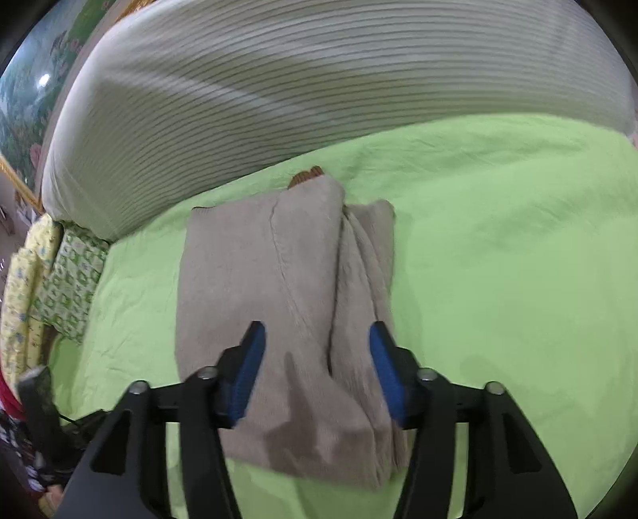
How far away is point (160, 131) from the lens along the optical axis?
10.14 inches

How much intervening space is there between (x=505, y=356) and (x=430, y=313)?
0.248 ft

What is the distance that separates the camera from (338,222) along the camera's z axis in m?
0.214

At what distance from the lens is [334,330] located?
0.186 metres

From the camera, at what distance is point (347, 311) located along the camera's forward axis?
187mm

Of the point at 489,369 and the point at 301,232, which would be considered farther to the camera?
the point at 301,232

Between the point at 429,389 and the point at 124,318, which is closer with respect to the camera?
the point at 429,389

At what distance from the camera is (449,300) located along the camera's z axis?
181 millimetres

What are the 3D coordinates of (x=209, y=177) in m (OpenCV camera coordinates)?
(-0.167, -0.133, 0.340)

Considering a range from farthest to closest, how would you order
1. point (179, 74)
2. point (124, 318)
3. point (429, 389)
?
point (124, 318) > point (179, 74) > point (429, 389)

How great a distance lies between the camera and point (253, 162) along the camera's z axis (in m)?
0.317

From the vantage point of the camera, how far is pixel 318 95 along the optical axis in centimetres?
23.1

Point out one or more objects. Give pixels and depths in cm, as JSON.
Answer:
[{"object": "striped pillow", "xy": [299, 80], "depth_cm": 21.5}]

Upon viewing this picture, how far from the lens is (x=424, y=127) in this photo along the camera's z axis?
241 millimetres

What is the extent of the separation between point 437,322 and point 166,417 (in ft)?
0.620

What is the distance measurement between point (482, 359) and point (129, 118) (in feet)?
1.598

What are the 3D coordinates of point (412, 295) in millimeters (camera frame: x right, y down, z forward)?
(80, 27, 196)

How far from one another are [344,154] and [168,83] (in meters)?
0.242
